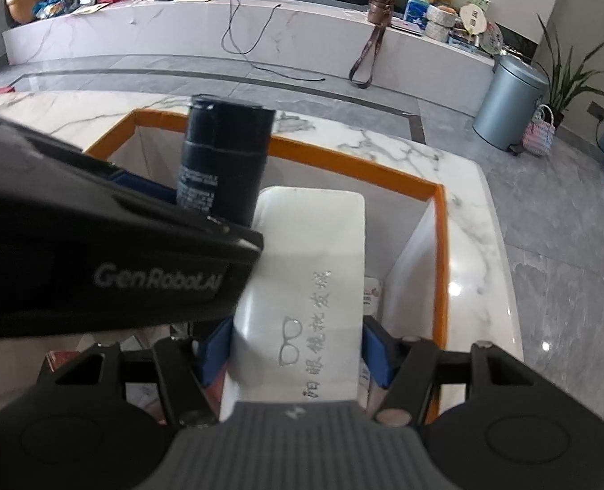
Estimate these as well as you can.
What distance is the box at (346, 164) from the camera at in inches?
The depth is 7.5 inches.
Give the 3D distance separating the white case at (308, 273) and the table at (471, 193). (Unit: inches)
That's roughly 12.3 inches.
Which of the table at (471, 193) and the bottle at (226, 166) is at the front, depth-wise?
The nearer one is the bottle.
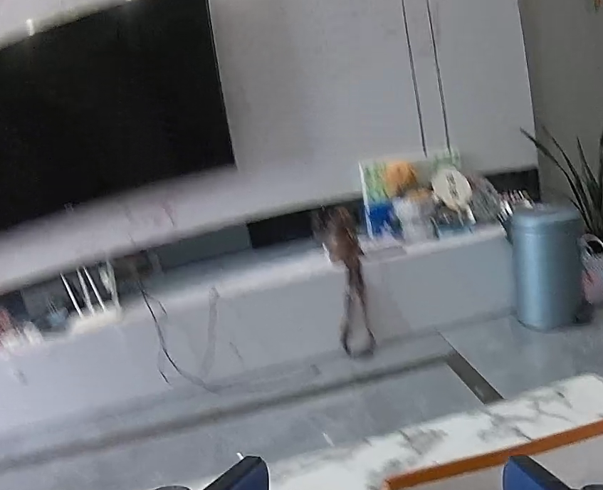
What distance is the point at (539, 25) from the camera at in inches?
The depth is 74.1 inches.
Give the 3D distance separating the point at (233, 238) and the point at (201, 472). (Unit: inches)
That's roughly 35.9 inches.
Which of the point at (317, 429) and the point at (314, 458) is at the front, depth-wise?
The nearer one is the point at (314, 458).
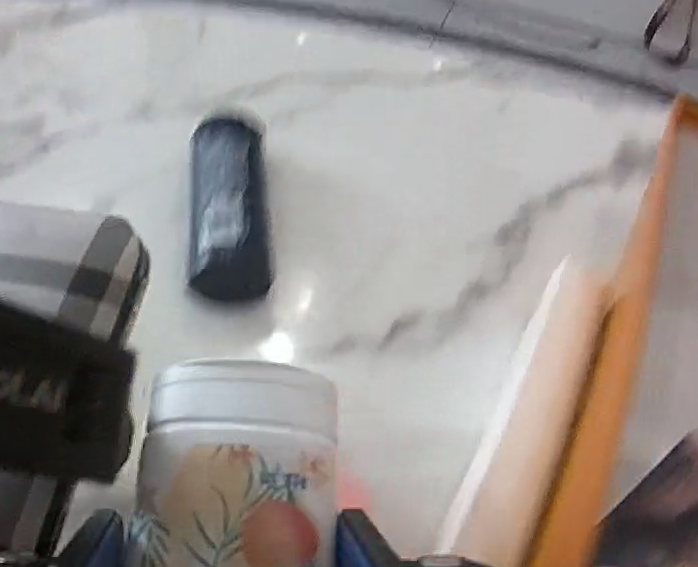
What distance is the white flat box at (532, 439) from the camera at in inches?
The depth is 9.6 inches.
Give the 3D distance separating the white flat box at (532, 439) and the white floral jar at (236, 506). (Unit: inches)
That's roughly 5.5 inches.
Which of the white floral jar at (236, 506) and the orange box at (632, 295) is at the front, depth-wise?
The nearer one is the white floral jar.
